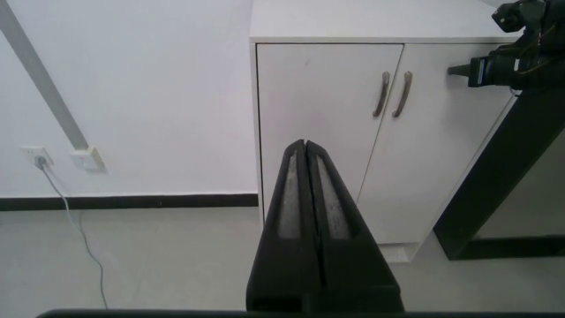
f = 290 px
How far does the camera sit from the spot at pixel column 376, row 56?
It's roughly 48.1 cm from the lens.
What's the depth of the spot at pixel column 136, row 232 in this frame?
Its depth is about 106.3 cm.
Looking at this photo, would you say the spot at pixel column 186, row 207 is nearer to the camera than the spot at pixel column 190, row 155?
Nope.
